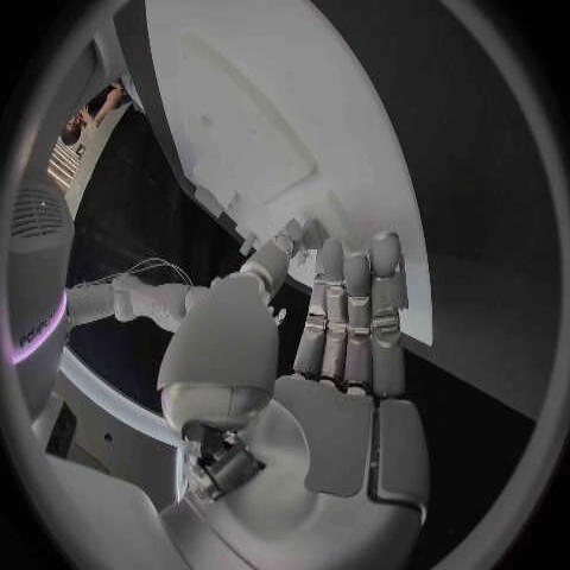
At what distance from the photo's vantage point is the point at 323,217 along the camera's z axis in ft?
0.409

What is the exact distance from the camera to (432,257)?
77 mm

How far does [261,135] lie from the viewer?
8.3 cm

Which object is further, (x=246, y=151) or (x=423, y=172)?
(x=246, y=151)

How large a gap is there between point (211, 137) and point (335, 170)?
0.355 feet

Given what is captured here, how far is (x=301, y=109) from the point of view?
0.062 meters

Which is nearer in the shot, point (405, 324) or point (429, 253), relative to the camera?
point (429, 253)

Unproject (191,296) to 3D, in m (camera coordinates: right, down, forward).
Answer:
(-0.250, 0.022, 0.383)

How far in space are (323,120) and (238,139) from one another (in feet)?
0.219

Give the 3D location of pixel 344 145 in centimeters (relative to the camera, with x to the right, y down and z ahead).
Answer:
(2.8, -5.5, 6.6)

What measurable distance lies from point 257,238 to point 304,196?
20.2 centimetres

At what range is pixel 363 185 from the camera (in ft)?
0.254

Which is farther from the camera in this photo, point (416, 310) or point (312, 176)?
point (416, 310)

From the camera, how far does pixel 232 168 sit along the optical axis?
0.445 feet

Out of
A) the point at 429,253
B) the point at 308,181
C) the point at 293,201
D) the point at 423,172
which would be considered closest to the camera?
the point at 423,172

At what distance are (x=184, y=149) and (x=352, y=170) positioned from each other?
8.66 inches

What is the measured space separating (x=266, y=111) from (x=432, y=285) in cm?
14.2

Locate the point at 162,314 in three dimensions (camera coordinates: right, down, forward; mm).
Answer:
(-338, 61, 360)

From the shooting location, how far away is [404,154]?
5.1 centimetres

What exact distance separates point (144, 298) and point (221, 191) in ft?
1.278

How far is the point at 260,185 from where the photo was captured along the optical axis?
13.4cm

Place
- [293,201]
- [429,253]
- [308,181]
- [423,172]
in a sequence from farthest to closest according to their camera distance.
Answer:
[293,201] > [308,181] > [429,253] > [423,172]

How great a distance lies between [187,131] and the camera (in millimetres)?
121
